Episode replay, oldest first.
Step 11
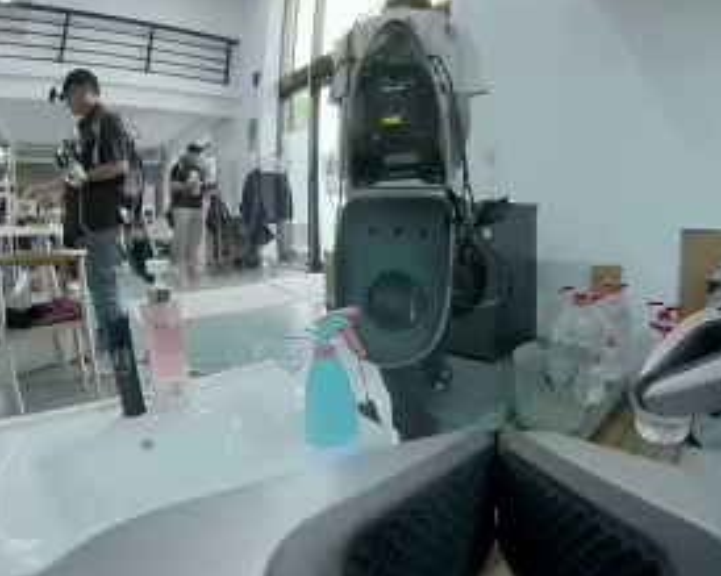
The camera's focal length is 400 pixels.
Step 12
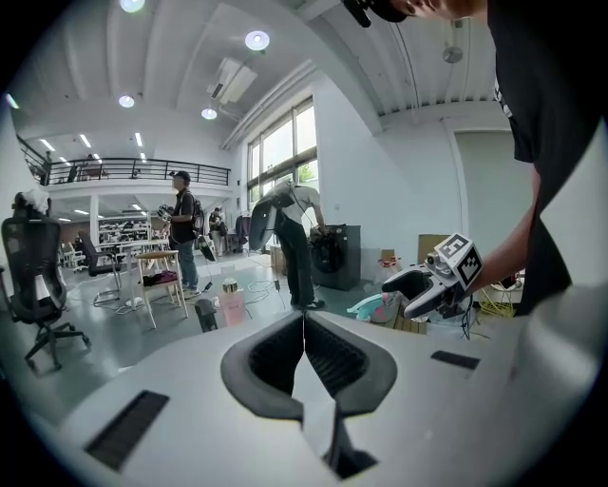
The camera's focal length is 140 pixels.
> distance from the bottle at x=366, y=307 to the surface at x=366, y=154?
approx. 2.7m
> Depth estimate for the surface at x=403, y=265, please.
approx. 2.0m
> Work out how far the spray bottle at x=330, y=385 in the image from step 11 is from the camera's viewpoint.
approx. 0.6m
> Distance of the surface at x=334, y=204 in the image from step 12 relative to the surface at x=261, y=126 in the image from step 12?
approx. 4.5m
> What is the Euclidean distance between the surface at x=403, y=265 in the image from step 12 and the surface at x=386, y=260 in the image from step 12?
approx. 0.3m
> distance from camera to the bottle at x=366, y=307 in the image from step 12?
approx. 0.3m
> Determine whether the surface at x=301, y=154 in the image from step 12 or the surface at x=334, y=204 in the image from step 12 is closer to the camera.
the surface at x=334, y=204 in the image from step 12
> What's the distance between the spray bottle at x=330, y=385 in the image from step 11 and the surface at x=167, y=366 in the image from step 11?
approx. 0.3m
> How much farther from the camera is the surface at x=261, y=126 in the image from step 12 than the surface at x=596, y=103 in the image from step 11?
2.3m
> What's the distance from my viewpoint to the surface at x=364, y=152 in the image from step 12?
approx. 2.2m
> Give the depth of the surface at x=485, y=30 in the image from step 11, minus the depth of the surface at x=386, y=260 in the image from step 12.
0.4m
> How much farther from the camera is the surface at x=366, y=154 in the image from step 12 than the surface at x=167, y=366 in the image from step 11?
1.4m
